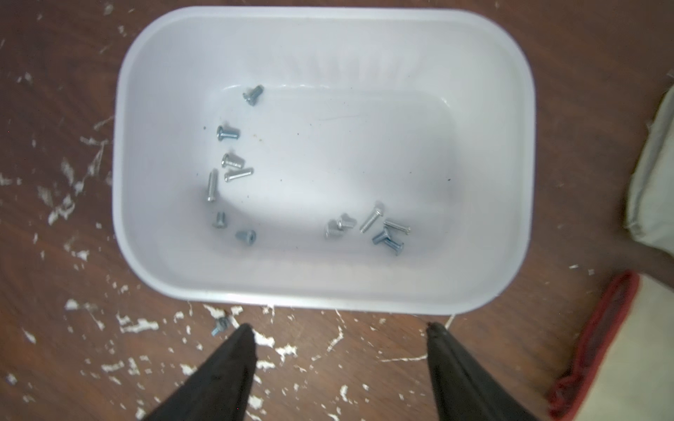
| less depth (pixel 225,293 vs pixel 547,77) | pixel 225,293 |
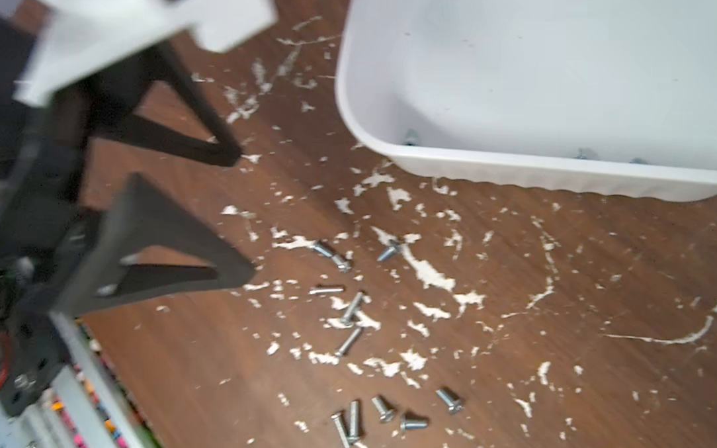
| less depth (pixel 383,169 vs pixel 532,243) | pixel 532,243 |
